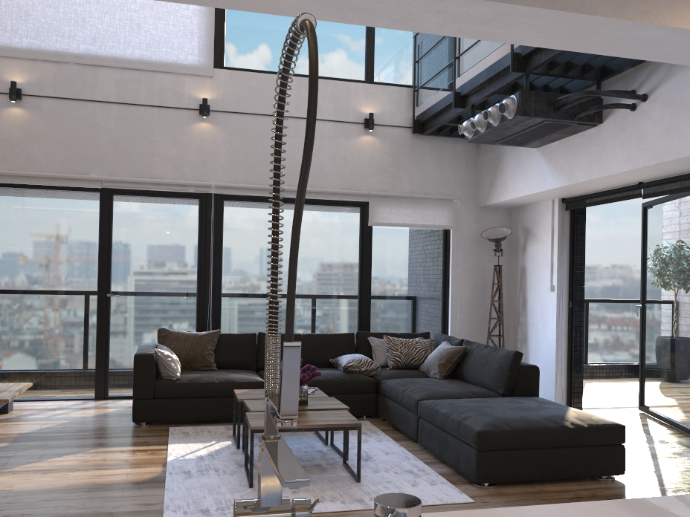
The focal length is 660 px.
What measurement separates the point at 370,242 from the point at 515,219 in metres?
1.64

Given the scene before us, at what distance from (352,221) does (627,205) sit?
39.2m

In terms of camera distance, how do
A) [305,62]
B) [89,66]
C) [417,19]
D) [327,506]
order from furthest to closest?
[305,62]
[89,66]
[327,506]
[417,19]

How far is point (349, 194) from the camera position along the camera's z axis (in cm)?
695

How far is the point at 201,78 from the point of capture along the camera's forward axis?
21.7 ft

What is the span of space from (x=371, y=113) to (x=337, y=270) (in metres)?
1.68

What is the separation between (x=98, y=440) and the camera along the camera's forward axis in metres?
4.77

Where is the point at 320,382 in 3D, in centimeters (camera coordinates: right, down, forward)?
(-21, 106, 559)

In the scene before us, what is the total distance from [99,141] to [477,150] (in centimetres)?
395

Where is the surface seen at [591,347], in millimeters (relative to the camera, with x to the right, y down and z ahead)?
(3338, 1203, 8872)

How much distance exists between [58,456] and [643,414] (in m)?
5.17

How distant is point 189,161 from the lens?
657 cm

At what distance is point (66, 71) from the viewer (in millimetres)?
6323

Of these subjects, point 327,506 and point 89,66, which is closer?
point 327,506

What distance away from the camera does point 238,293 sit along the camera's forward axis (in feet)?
22.1

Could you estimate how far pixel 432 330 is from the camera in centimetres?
723

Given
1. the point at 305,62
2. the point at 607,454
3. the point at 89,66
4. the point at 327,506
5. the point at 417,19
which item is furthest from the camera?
the point at 305,62

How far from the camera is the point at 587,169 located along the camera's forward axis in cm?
532

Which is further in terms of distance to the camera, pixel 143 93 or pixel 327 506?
pixel 143 93

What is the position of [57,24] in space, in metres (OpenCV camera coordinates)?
(-2.71, -2.21, 6.31)

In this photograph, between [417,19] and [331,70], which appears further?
[331,70]

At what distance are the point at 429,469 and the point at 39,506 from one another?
224cm

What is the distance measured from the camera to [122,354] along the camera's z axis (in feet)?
21.1
